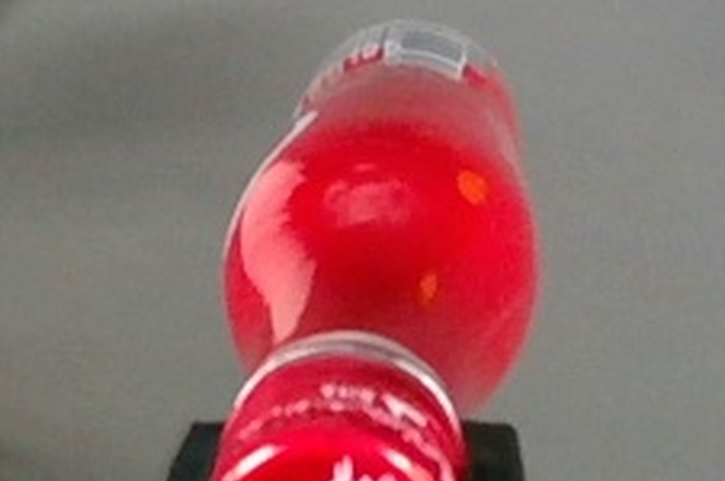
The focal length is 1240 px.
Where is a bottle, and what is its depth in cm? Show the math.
Pixel: (383, 232)
Endpoints: (234, 321), (522, 340)
Apparent span = sqrt((522 - 234)^2 + (340 - 321)^2) = 289 px
True span ≈ 4.3 cm
Depth = focal length * true span / apparent span = 1240 * 4.3 / 289 = 18.4 cm
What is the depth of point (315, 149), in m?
0.19
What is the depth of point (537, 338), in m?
0.59
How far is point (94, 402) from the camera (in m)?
0.60
